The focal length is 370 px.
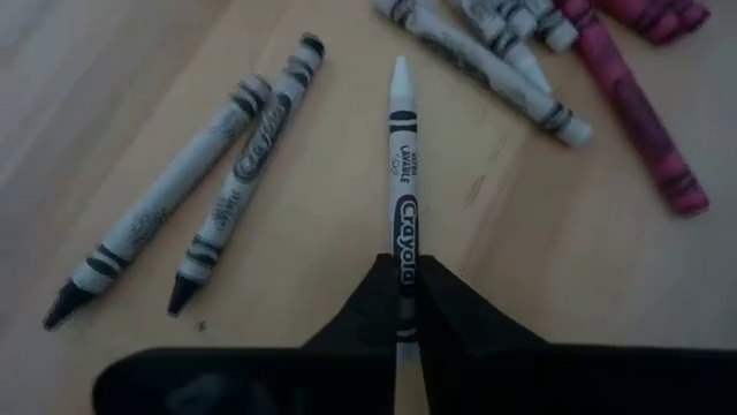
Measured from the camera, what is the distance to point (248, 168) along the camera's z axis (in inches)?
4.24

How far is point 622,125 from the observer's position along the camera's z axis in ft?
0.40

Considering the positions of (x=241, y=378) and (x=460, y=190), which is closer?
(x=241, y=378)

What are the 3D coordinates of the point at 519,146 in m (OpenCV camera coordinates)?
(0.048, -0.021, 0.120)

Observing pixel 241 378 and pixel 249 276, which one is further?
pixel 249 276

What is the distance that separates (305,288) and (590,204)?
93 millimetres

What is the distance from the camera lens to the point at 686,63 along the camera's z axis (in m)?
0.13

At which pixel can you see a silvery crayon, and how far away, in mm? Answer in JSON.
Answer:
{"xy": [402, 173], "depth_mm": 111}

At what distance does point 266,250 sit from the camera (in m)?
0.11

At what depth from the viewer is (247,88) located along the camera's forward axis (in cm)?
11.2

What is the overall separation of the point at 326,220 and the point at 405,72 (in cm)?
5.4

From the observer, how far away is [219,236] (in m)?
0.10

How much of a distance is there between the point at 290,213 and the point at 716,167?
140 millimetres

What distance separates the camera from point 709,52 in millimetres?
129

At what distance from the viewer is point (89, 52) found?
118 millimetres

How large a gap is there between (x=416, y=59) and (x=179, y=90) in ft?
0.25

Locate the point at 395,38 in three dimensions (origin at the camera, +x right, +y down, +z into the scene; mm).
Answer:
(8, -57, 124)
